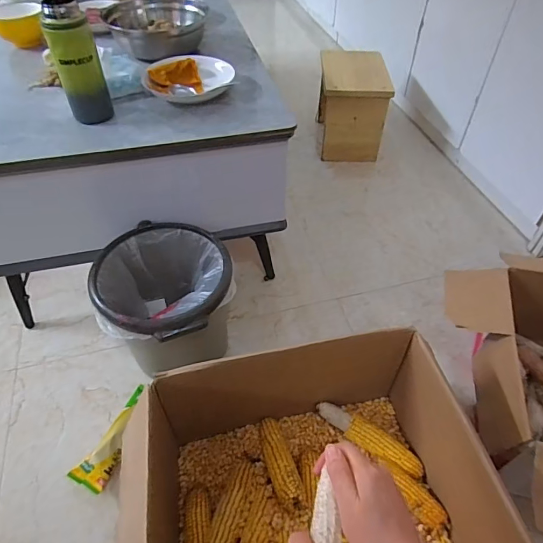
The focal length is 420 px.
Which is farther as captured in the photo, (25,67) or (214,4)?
(214,4)

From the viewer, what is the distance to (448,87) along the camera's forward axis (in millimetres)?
1429

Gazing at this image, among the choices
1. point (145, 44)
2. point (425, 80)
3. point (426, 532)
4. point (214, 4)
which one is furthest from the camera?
point (425, 80)

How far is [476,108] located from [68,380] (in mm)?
1394

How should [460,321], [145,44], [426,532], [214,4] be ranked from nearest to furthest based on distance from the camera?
[426,532]
[460,321]
[145,44]
[214,4]

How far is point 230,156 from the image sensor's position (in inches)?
41.17

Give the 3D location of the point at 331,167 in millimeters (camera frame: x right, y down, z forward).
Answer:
(223, -388, 1578)

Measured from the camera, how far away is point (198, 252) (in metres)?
0.934

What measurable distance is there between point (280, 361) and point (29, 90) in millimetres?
818

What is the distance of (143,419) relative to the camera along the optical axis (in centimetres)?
64.5

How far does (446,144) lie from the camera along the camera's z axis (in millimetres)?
1529

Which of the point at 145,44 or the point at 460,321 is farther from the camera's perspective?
the point at 145,44

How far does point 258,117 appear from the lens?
862 mm

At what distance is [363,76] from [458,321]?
902 millimetres

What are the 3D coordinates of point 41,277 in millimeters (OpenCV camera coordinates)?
(-632, 18, 1167)

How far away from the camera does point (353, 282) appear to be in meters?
1.144

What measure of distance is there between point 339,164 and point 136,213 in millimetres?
838

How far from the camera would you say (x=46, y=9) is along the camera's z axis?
27.31 inches

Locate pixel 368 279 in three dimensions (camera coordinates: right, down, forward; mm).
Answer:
(259, 21, 1131)

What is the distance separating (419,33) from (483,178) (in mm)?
600

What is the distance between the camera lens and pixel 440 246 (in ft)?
3.827

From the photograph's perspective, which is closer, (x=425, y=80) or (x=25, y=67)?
(x=25, y=67)

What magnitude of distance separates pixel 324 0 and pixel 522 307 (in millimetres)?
1971
